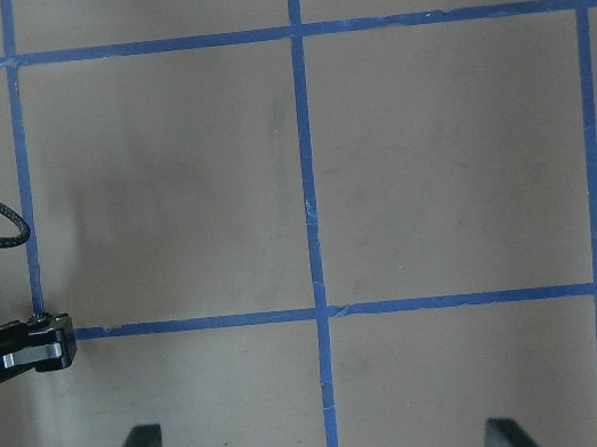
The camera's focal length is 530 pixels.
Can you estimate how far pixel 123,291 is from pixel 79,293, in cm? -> ~3.9 cm
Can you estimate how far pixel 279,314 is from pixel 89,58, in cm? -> ~27.2 cm
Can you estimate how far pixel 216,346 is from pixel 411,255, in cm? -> ~18.7 cm
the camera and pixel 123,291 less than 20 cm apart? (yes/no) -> no
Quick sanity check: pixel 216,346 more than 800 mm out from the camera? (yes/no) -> no
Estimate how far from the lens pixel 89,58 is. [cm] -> Looks like 45.1 cm.
